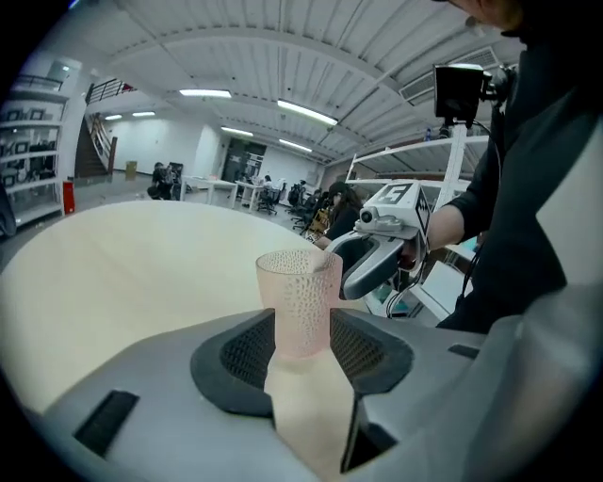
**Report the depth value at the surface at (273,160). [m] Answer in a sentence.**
The surface at (273,160) sits about 4.97 m away.

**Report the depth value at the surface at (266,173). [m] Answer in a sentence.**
The surface at (266,173) sits about 5.08 m away.

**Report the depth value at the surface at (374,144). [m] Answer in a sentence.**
The surface at (374,144) sits about 2.94 m away.

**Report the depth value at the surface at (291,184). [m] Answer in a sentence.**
The surface at (291,184) sits about 5.18 m away.

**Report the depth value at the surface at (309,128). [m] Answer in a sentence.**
The surface at (309,128) sits about 3.68 m away.

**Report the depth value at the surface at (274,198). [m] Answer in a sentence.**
The surface at (274,198) sits about 4.46 m away.

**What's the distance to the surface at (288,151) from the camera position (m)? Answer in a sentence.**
The camera is 4.89 m from the surface at (288,151).

